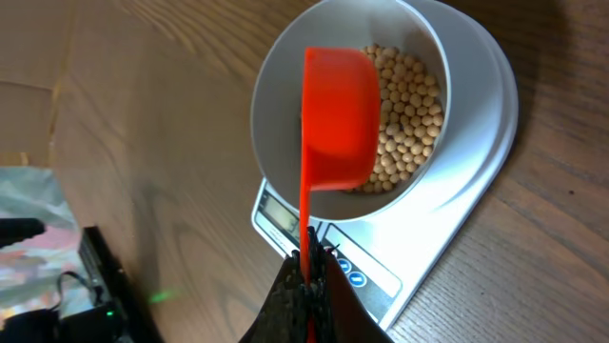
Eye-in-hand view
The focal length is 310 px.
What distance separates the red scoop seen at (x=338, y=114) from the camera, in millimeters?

96 millimeters or so.

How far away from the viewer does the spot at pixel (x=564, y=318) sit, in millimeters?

The camera is 168 millimeters from the spot at pixel (x=564, y=318).

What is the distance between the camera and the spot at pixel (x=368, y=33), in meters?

Maybe 0.176 meters.

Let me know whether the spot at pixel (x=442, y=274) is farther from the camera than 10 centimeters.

Yes

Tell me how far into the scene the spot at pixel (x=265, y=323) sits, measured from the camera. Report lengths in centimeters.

Looks like 6.2 centimeters.

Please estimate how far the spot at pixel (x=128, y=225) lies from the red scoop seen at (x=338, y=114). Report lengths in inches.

That's roughly 19.8 inches.

